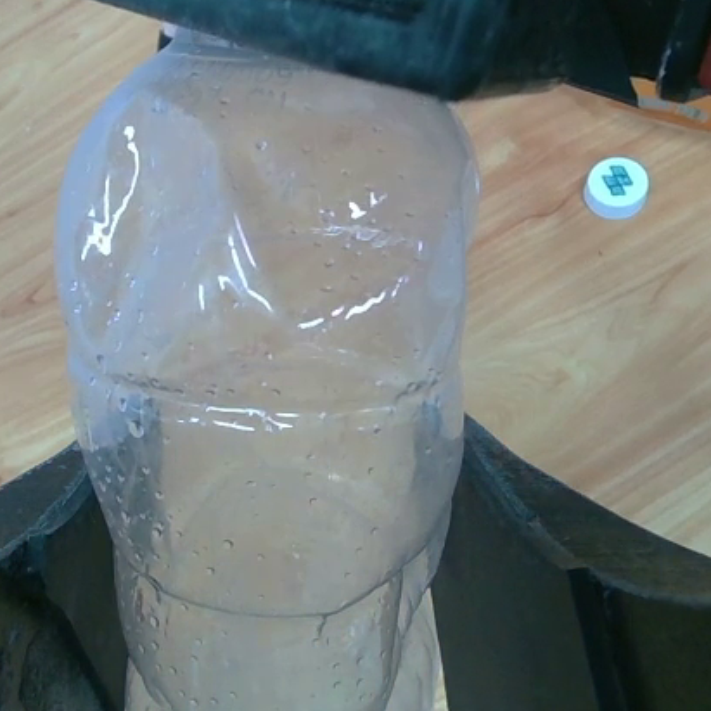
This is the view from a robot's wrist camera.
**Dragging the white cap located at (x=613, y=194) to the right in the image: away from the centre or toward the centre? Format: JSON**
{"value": "away from the centre"}

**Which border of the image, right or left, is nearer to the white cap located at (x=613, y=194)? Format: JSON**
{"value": "right"}

